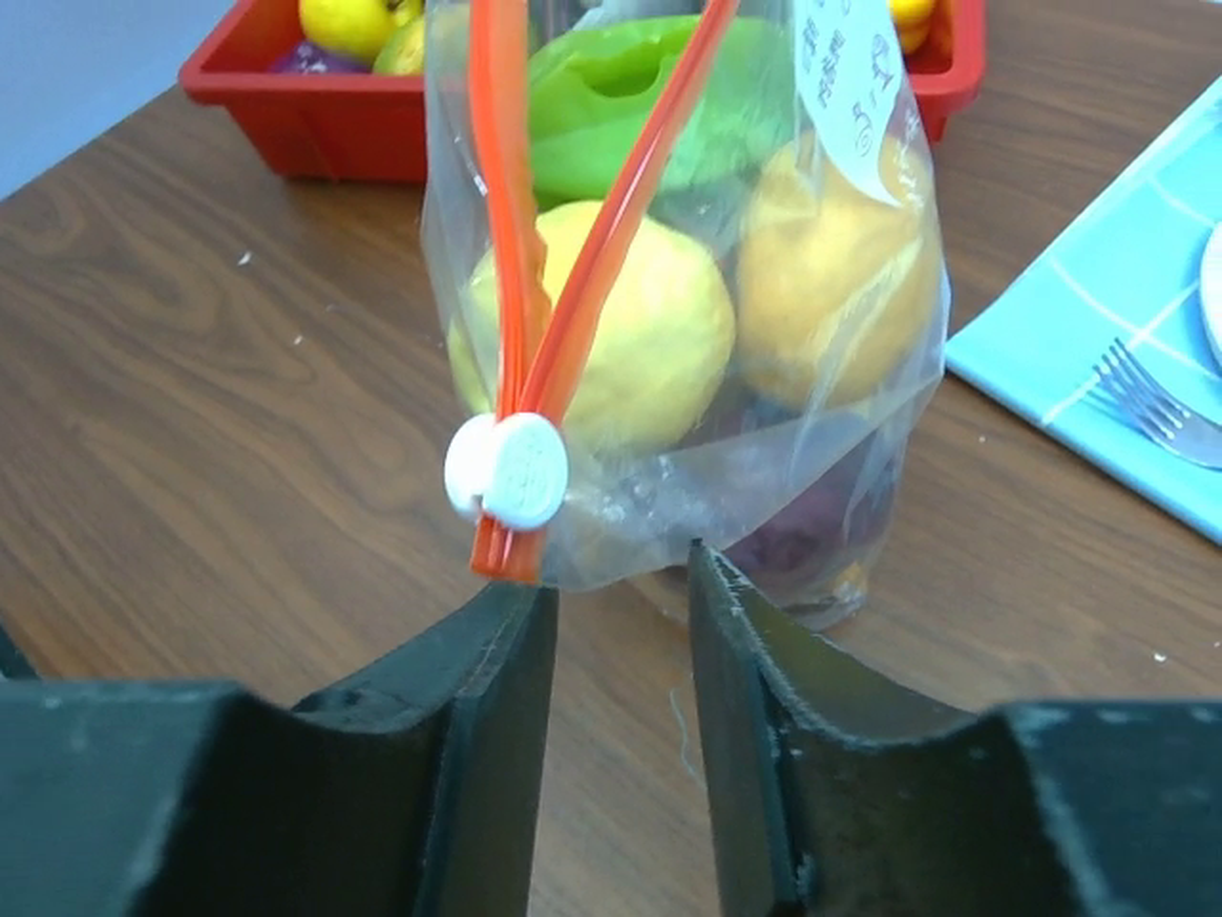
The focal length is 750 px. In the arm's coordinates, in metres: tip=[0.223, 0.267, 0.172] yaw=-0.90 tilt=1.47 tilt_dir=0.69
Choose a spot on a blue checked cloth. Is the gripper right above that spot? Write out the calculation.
Blue checked cloth: at (1117, 276)
Where the gripper would land: (619, 560)
Gap right in the image ≈ 0.217 m
Gap up in the image ≈ 0.206 m
Image right, in the arm's axes = (cos(yaw), sin(yaw)) = (cos(-0.90), sin(-0.90)) = (0.622, -0.783)
Image up, in the arm's axes = (-sin(yaw), cos(yaw)) = (0.783, 0.622)
Move = gap right × image right + gap up × image up = 0.217 × (0.622, -0.783) + 0.206 × (0.783, 0.622) = (0.296, -0.042) m
New position = tip + move = (0.223, 0.267) + (0.296, -0.042) = (0.519, 0.225) m
Length of the move = √(0.296² + (-0.042)²) = 0.299 m
Lined up (within 0.02 m)? 0.299 ≥ 0.02, so no
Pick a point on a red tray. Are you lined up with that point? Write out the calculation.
Red tray: at (316, 125)
Where the gripper would land: (619, 560)
Gap right in the image ≈ -0.195 m
Gap up in the image ≈ 0.338 m
Image right, in the arm's axes = (cos(yaw), sin(yaw)) = (cos(-0.90), sin(-0.90)) = (0.622, -0.783)
Image up, in the arm's axes = (-sin(yaw), cos(yaw)) = (0.783, 0.622)
Move = gap right × image right + gap up × image up = -0.195 × (0.622, -0.783) + 0.338 × (0.783, 0.622) = (0.143, 0.363) m
New position = tip + move = (0.223, 0.267) + (0.143, 0.363) = (0.366, 0.630) m
Length of the move = √(0.143² + 0.363²) = 0.390 m
Lined up (within 0.02 m)? 0.390 ≥ 0.02, so no
